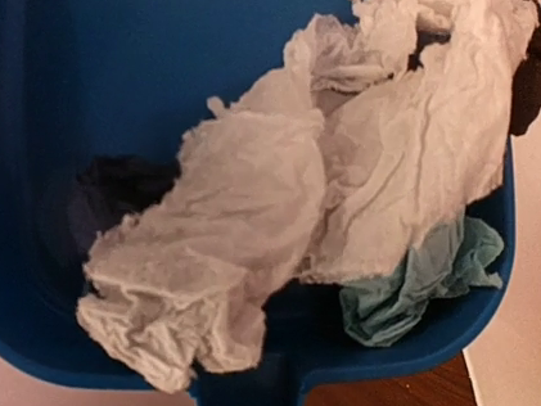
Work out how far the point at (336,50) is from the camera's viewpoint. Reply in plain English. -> The scene depth at the point at (336,50) is 9.6 cm.
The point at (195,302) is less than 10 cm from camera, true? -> Yes.
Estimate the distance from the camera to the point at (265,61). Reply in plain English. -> The point at (265,61) lies at roughly 9.8 cm from the camera.
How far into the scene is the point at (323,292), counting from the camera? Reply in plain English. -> Looking through the camera, the point at (323,292) is about 9.9 cm away.
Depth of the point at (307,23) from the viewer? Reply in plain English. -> Measured from the camera, the point at (307,23) is 10.0 cm away.
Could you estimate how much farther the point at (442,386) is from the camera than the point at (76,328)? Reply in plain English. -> In this image, the point at (442,386) is behind the point at (76,328) by roughly 35.4 cm.
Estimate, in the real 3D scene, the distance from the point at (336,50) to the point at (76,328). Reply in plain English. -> In the real scene, the point at (336,50) and the point at (76,328) are separated by 8.3 cm, point to point.
